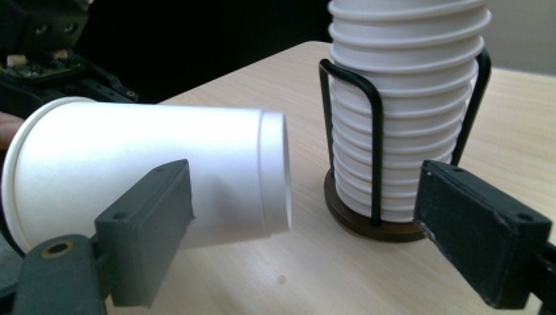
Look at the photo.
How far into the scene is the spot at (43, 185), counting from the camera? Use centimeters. 11.2 centimetres
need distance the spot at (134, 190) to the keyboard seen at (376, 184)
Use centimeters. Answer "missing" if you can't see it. missing
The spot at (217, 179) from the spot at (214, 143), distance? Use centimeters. 1.5 centimetres
